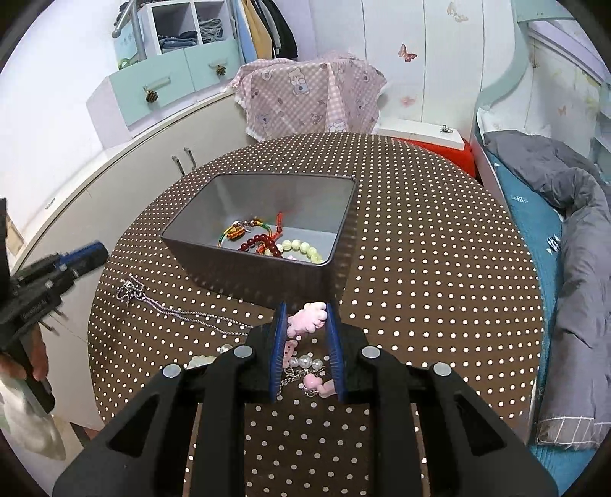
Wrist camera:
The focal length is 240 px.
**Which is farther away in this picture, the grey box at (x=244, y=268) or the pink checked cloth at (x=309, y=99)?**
the pink checked cloth

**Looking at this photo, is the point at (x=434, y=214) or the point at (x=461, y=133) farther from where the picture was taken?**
the point at (x=461, y=133)

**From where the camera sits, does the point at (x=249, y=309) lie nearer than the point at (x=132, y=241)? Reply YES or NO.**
YES

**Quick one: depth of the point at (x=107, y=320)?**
about 0.193 m

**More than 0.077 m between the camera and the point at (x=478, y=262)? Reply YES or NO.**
YES

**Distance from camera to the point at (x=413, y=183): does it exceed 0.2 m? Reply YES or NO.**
YES

